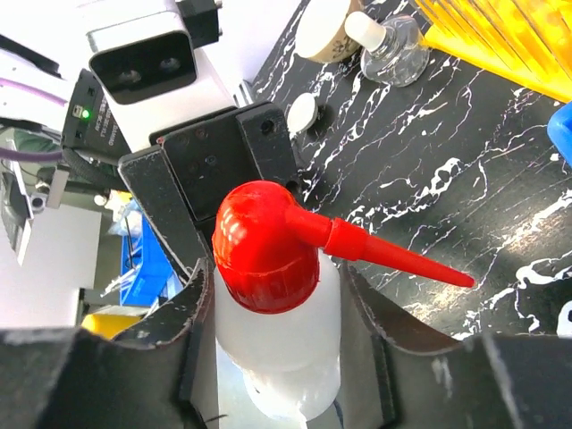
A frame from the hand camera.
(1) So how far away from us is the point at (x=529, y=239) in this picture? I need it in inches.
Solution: 11.4 in
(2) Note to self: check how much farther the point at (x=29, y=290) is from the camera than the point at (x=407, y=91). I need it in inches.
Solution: 58.5 in
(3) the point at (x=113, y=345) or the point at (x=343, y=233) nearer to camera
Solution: the point at (x=113, y=345)
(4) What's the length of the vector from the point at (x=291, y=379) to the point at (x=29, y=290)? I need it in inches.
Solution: 91.1 in
